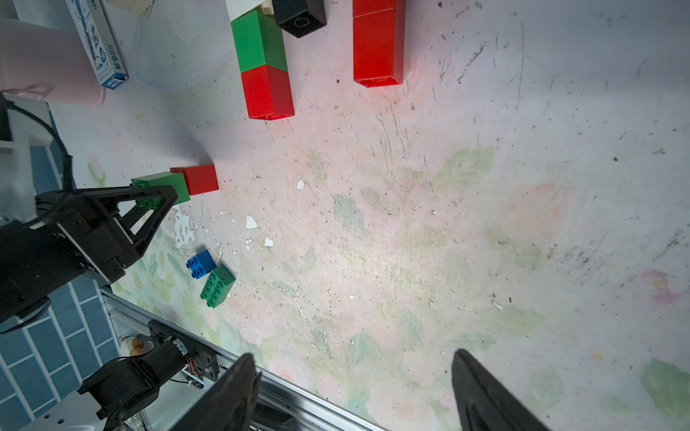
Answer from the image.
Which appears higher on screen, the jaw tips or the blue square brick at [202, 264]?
the blue square brick at [202, 264]

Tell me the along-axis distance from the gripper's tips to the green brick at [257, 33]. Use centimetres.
about 19.9 centimetres

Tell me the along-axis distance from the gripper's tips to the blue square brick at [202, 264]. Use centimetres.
about 24.2 centimetres

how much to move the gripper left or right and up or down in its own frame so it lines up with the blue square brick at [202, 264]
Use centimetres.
left by 22.7 centimetres / down by 13.1 centimetres

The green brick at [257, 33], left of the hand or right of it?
left

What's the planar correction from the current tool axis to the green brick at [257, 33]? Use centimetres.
left by 8.3 centimetres / up by 13.2 centimetres

